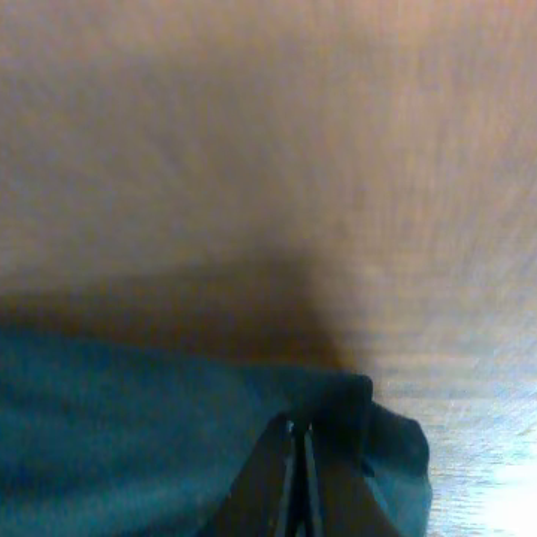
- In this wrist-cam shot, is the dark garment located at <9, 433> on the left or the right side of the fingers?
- left
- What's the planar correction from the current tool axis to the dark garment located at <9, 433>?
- 9.6 cm left, 4.6 cm down
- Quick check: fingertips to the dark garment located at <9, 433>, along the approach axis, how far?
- 5.0 cm
